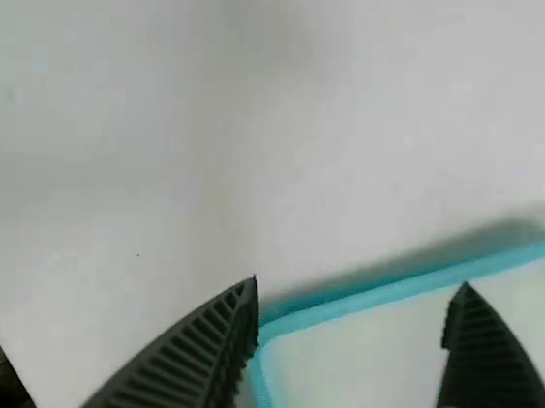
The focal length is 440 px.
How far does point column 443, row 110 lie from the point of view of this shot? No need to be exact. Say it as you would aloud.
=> twenty-nine centimetres
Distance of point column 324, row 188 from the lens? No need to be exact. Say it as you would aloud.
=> twenty-nine centimetres
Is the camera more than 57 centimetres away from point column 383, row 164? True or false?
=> false
